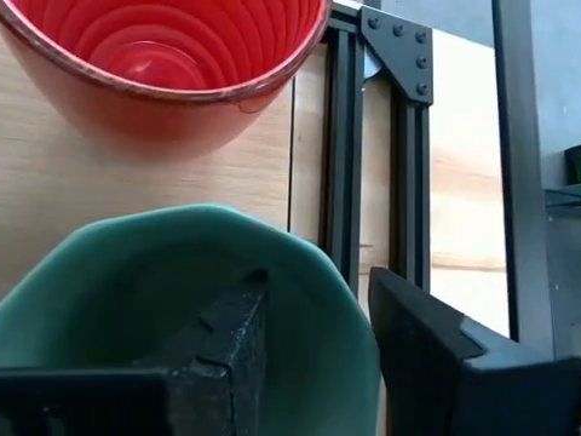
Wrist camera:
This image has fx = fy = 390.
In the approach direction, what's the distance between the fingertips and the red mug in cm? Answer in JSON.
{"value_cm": 10.0}
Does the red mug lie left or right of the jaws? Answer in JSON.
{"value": "left"}
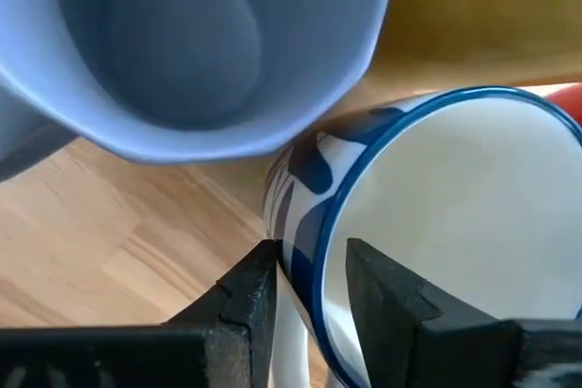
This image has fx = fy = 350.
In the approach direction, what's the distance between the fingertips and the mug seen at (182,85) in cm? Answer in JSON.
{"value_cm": 7.2}
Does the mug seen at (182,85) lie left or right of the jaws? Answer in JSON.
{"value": "left"}
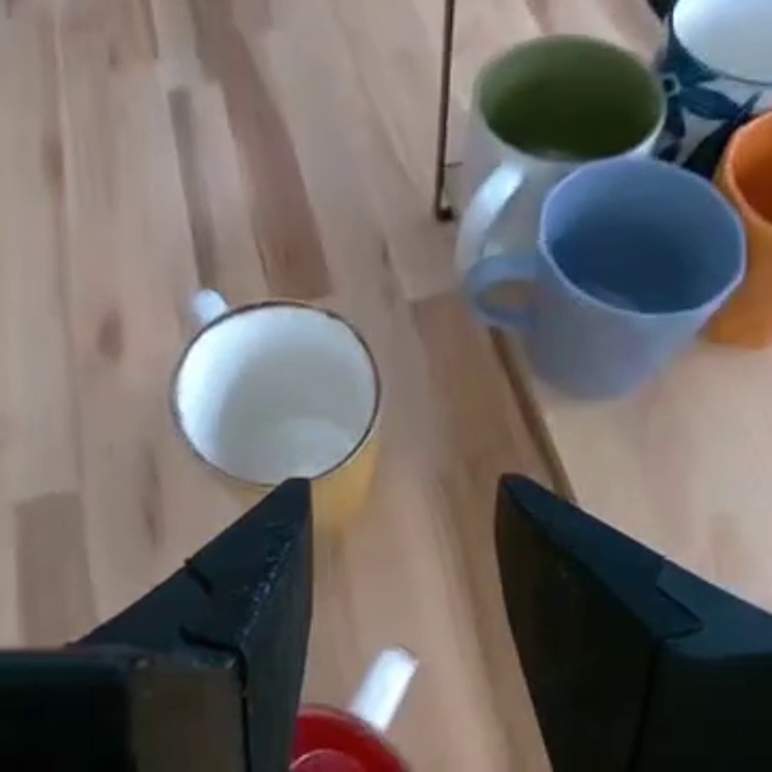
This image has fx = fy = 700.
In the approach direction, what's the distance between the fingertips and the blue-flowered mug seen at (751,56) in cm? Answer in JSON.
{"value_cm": 27.3}
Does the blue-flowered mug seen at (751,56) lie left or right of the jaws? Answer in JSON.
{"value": "right"}
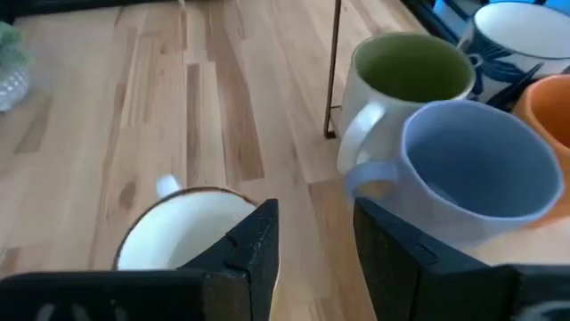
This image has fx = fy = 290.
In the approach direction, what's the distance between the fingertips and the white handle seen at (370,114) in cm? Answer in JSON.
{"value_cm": 11.2}
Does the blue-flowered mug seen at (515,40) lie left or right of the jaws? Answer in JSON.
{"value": "right"}
